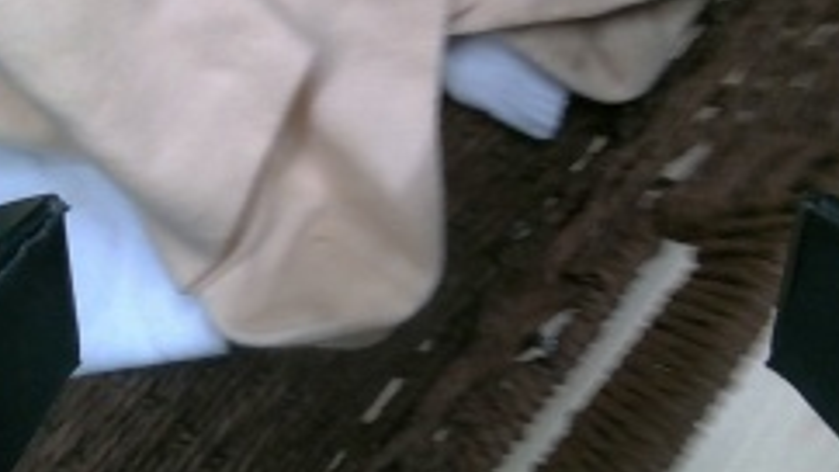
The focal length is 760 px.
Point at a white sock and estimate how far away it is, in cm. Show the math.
Location: (494, 81)
Edges: (490, 113), (519, 54)
Size in pixels = √((519 - 490)² + (113 - 54)²) = 66 px
Real size ≈ 1.9 cm
Depth = focal length × real size / size in pixels = 760 × 1.9 / 66 = 21.9 cm
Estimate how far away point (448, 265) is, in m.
0.224
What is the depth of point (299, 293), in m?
0.208
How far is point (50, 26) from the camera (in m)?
0.160
